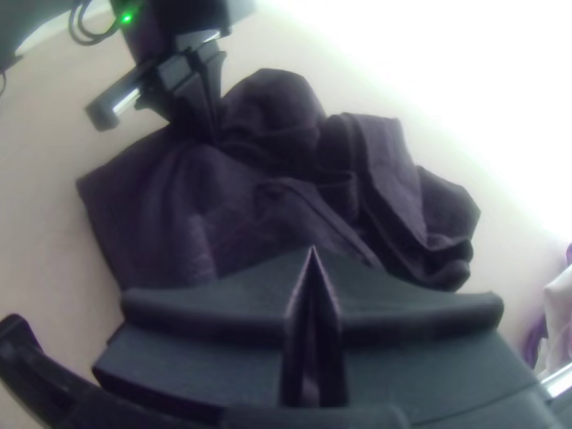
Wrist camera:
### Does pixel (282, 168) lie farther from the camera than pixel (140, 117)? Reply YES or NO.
NO

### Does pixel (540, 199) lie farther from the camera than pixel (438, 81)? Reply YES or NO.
NO

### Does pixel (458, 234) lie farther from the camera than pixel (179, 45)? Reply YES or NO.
YES

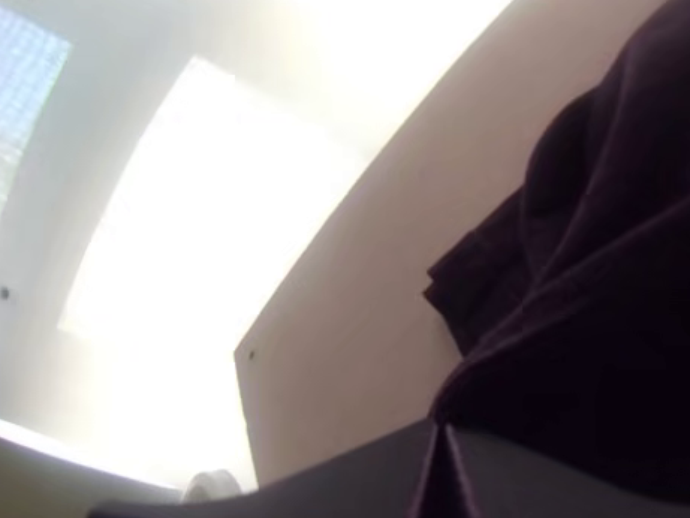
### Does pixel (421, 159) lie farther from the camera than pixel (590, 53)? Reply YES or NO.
YES

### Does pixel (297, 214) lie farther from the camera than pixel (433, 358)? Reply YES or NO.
YES

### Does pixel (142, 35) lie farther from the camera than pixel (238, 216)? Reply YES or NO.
NO

